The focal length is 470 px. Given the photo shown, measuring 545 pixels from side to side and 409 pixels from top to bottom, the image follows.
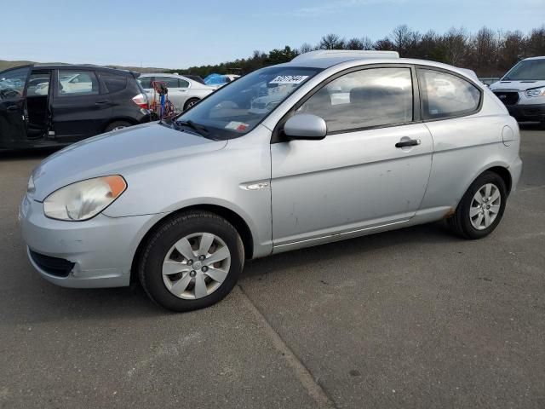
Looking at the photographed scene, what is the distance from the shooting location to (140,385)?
92.2 inches

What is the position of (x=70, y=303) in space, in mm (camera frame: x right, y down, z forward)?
(-1360, 667, 3143)

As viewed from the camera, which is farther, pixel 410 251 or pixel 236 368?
pixel 410 251

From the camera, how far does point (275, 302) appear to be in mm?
3188

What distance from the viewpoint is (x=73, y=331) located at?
2.82 m

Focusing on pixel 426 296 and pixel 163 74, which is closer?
pixel 426 296

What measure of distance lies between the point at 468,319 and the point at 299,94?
187cm

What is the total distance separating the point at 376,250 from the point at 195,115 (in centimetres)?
194

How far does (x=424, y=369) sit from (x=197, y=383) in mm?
1182

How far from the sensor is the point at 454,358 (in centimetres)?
255

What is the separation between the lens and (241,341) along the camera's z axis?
2725 mm

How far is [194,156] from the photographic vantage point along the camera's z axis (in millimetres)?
2941

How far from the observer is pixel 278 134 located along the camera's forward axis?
124 inches

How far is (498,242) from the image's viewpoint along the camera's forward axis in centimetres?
427

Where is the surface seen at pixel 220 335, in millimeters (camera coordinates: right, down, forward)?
(-313, 780, 2789)

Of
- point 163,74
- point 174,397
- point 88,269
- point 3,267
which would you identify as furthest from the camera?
point 163,74

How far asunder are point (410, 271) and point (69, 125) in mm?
6359

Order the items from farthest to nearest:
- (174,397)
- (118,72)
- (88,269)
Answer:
1. (118,72)
2. (88,269)
3. (174,397)

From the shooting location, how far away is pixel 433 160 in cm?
373

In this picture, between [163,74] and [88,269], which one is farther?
[163,74]

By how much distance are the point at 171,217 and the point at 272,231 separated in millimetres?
720

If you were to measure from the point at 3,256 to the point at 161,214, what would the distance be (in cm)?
195

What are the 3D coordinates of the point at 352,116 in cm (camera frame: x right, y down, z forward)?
(60, -66, 347)
